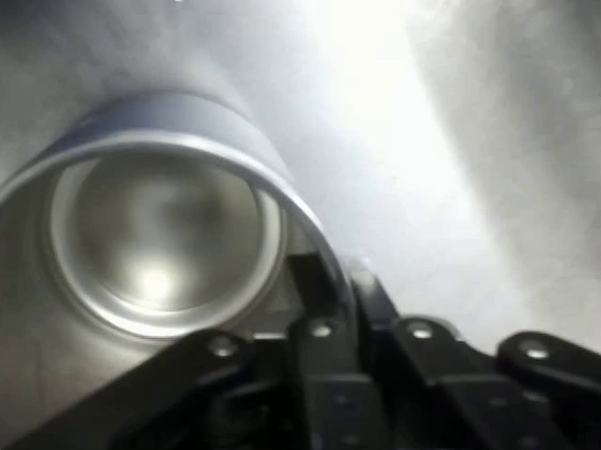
Q: Find the distance between the cup @ (5,339) and the camera. In millimeters, please. Roughly is fine.
A: 169
Q: what's the real distance the point at (497,394) to the cup @ (5,339)
In millimeters, please. Roughly is fine.
A: 122
Q: Is the point at (38,278) nearer the camera than the point at (497,394) is? Yes or no?
A: No
Q: Give me the depth of the point at (569,376). In millimeters, please. Roughly is fine.
A: 120
Q: What's the camera's distance to the point at (502,273)? In millimeters, please. Roughly is fine.
A: 252
